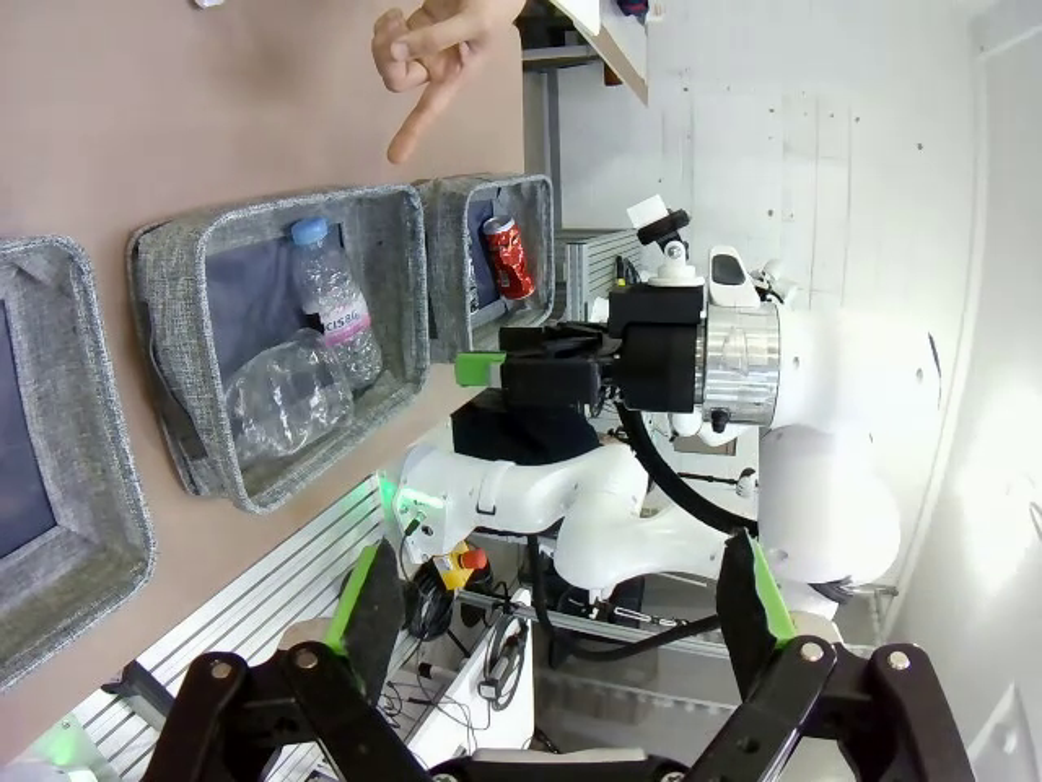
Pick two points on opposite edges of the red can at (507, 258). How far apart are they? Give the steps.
True size ≈ 13.3 cm
Endpoints: (496, 216), (519, 298)
Apparent size = √((519 − 496)² + (298 − 216)²) = 85 px
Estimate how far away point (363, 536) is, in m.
0.91
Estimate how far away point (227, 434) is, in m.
0.36
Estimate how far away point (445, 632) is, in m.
1.21
